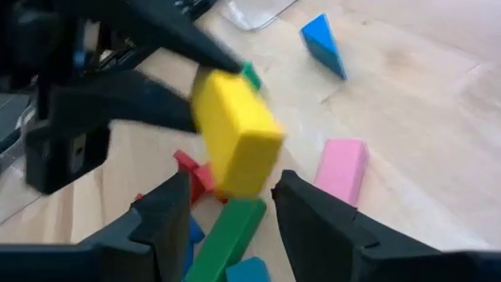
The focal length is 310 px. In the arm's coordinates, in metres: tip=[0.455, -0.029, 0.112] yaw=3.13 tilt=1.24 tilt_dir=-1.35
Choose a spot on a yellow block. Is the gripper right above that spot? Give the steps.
Yellow block: pixel (242, 132)
Spot straight below the gripper: (238, 180)
Error right in the picture ≈ 0.014 m
Error up in the picture ≈ -0.003 m
Picture right, in the arm's axes = (cos(yaw), sin(yaw)) = (cos(3.13), sin(3.13)) = (-1.000, 0.012)
Picture up, in the arm's axes = (-sin(yaw), cos(yaw)) = (-0.012, -1.000)
Move = error right · picture right + error up · picture up = 0.014 · (-1.000, 0.012) + (-0.003) · (-0.012, -1.000) = (-0.014, 0.003) m
Goal = tip + move = (0.455, -0.029) + (-0.014, 0.003) = (0.441, -0.026) m
Distance to move = √((-0.014)² + 0.003²) = 0.014 m
Lined up (within 0.02 m)? 0.014 < 0.02, so yes
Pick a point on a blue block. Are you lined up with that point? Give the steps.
Blue block: pixel (249, 280)
Spot straight below the gripper: (238, 180)
Error right in the picture ≈ -0.049 m, after correcting for the viewing angle (in raw pixels, the point is right of the landing spot)
Error up in the picture ≈ 0.005 m, after correcting for the viewing angle (in raw pixels, the point is below the landing spot)
Picture right, in the arm's axes = (cos(yaw), sin(yaw)) = (cos(3.13), sin(3.13)) = (-1.000, 0.012)
Picture up, in the arm's axes = (-sin(yaw), cos(yaw)) = (-0.012, -1.000)
Move = error right · picture right + error up · picture up = -0.049 · (-1.000, 0.012) + 0.005 · (-0.012, -1.000) = (0.049, -0.006) m
Goal = tip + move = (0.455, -0.029) + (0.049, -0.006) = (0.504, -0.035) m
Distance to move = √(0.049² + (-0.006)²) = 0.049 m
Lined up (within 0.02 m)? 0.049 ≥ 0.02, so no
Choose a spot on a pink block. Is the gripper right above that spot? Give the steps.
Pink block: pixel (344, 159)
Spot straight below the gripper: (238, 180)
Error right in the picture ≈ 0.028 m
Error up in the picture ≈ 0.066 m
Picture right, in the arm's axes = (cos(yaw), sin(yaw)) = (cos(3.13), sin(3.13)) = (-1.000, 0.012)
Picture up, in the arm's axes = (-sin(yaw), cos(yaw)) = (-0.012, -1.000)
Move = error right · picture right + error up · picture up = 0.028 · (-1.000, 0.012) + 0.066 · (-0.012, -1.000) = (-0.029, -0.066) m
Goal = tip + move = (0.455, -0.029) + (-0.029, -0.066) = (0.426, -0.095) m
Distance to move = √((-0.029)² + (-0.066)²) = 0.072 m
Lined up (within 0.02 m)? 0.072 ≥ 0.02, so no
